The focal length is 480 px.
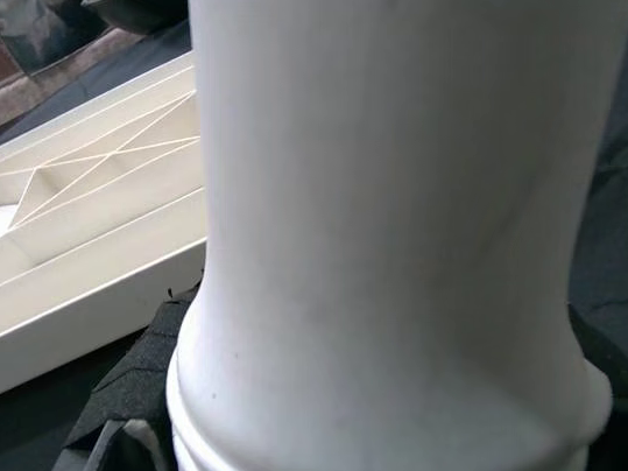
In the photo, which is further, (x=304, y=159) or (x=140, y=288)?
(x=140, y=288)

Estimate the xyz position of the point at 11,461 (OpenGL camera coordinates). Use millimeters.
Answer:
(-132, -98, -206)

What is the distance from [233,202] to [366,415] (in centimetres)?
3.1

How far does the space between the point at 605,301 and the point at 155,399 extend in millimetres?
158

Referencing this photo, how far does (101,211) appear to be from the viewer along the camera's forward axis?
1.017ft

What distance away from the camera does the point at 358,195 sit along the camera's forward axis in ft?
0.170

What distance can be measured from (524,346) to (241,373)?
0.037 metres

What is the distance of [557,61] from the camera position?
47mm

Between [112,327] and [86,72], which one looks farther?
[86,72]

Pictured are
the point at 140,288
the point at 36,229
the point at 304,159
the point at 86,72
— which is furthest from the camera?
the point at 86,72

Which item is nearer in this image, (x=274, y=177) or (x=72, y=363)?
(x=274, y=177)

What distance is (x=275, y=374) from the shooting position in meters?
0.059

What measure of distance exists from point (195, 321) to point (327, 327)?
2.1 centimetres

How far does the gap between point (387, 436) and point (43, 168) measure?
15.84 inches

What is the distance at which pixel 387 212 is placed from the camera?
0.052 m

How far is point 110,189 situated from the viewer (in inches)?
12.17

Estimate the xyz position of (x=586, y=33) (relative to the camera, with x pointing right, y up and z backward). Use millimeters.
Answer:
(27, 20, -47)

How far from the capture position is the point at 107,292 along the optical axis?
0.673 feet

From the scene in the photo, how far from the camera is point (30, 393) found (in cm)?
23.2

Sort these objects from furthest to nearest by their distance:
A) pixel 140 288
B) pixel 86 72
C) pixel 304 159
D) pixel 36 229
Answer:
pixel 86 72, pixel 36 229, pixel 140 288, pixel 304 159

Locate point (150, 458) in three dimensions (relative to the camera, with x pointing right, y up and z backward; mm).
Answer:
(-22, -30, -63)

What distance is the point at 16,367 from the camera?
21.6cm

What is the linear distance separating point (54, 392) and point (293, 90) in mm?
232
